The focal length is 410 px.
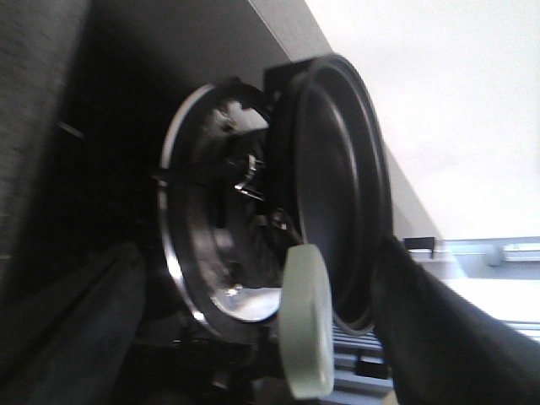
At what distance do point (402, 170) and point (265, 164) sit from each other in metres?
0.643

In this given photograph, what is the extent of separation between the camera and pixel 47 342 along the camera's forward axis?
0.068m

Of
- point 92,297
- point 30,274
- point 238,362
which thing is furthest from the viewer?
point 238,362

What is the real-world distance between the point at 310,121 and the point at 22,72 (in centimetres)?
16.3

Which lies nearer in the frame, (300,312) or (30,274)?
(300,312)

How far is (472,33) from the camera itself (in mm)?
473

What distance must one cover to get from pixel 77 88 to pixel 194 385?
0.178 meters

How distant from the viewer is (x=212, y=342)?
26.4cm

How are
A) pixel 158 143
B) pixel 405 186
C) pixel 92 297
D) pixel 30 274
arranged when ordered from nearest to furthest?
pixel 92 297 → pixel 30 274 → pixel 158 143 → pixel 405 186

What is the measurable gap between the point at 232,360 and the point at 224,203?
0.113m

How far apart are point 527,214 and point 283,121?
3.020 feet

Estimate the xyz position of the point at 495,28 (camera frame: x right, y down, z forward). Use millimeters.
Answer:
(249, -172, 461)

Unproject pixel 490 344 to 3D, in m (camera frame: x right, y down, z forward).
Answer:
(0.038, 0.027, 0.071)

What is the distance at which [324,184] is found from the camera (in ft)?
0.950

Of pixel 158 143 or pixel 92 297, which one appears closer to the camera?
pixel 92 297

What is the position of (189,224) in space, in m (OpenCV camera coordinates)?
(-0.047, 0.023, 0.240)

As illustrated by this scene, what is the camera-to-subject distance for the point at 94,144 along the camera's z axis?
0.677ft

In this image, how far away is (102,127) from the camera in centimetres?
21.2

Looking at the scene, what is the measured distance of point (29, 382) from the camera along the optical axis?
62 millimetres

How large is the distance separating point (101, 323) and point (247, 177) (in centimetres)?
12.1

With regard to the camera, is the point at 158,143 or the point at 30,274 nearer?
the point at 30,274

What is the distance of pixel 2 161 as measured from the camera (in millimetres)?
169

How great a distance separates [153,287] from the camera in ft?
0.742
